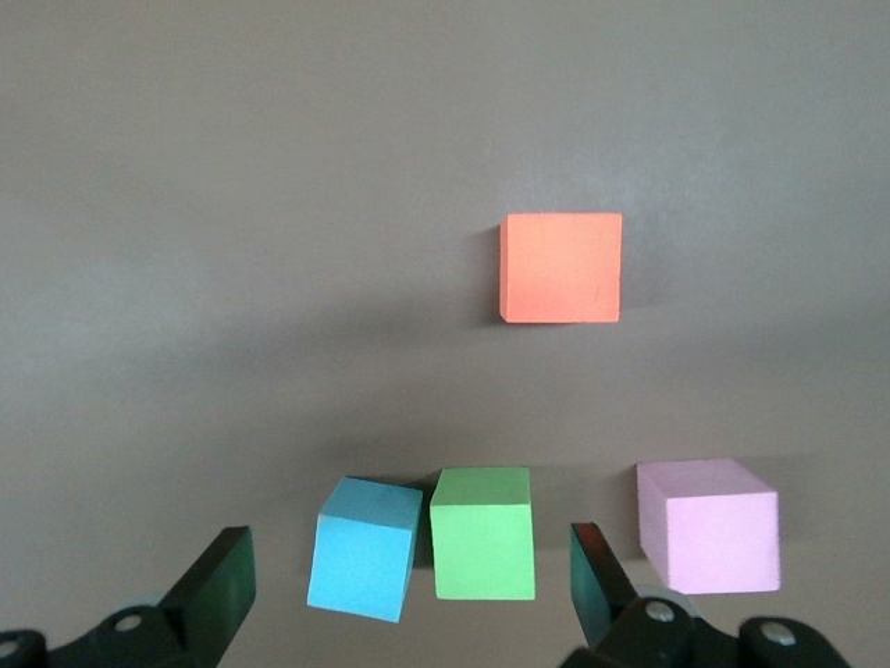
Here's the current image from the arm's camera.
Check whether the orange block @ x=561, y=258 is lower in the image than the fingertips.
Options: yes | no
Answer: no
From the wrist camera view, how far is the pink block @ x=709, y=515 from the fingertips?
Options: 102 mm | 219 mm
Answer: 219 mm
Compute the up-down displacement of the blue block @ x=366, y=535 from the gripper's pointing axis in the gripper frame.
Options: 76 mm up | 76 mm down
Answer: 76 mm down
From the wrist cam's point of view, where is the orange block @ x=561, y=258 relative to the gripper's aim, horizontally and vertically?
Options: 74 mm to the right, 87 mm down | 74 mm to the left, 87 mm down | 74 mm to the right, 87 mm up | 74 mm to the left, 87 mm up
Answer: 74 mm to the right, 87 mm up
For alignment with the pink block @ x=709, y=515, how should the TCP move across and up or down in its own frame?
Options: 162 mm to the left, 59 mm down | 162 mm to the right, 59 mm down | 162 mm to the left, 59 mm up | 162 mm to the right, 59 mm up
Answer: 162 mm to the right, 59 mm down
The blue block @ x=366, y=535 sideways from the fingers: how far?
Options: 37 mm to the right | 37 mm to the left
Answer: 37 mm to the left
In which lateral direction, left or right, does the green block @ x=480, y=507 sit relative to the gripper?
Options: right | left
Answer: right
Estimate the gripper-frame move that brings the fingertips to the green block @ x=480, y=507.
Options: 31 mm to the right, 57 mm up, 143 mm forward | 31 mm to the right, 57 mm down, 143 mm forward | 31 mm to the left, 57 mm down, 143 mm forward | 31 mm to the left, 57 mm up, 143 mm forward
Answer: 31 mm to the right, 57 mm down, 143 mm forward
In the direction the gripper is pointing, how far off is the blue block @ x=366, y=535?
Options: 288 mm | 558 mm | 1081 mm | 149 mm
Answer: 149 mm
